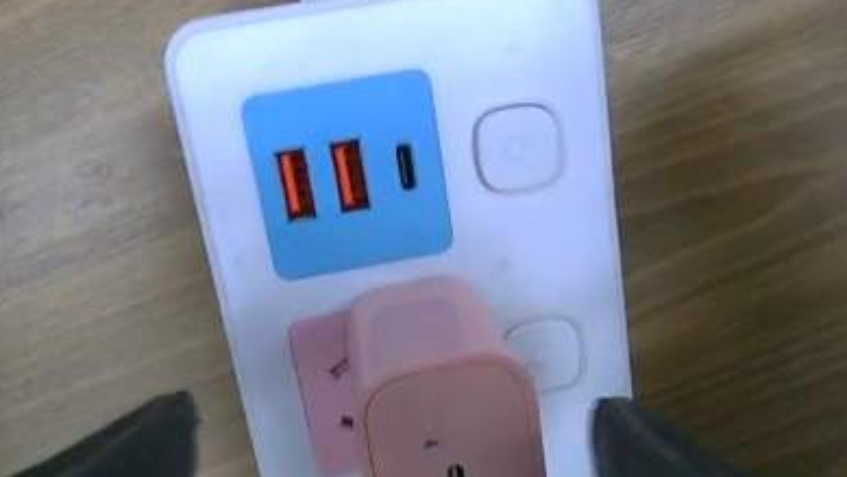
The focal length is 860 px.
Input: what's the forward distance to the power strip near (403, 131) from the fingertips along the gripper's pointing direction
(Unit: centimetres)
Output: 4.0
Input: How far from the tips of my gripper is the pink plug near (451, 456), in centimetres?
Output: 2.7
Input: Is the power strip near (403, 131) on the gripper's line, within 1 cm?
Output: No
